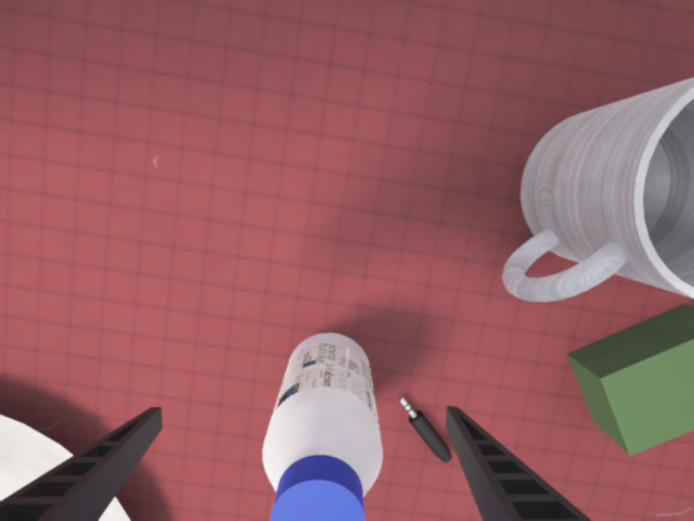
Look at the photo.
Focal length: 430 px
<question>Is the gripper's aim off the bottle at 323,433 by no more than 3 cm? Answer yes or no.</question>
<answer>yes</answer>
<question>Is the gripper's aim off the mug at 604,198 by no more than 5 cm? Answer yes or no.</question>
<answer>no</answer>
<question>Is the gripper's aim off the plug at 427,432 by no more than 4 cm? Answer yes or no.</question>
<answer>no</answer>
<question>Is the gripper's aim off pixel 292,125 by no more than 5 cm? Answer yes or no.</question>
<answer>no</answer>
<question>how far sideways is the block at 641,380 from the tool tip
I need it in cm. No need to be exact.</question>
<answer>16 cm to the right</answer>
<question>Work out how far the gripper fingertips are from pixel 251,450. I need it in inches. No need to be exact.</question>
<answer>6 in</answer>
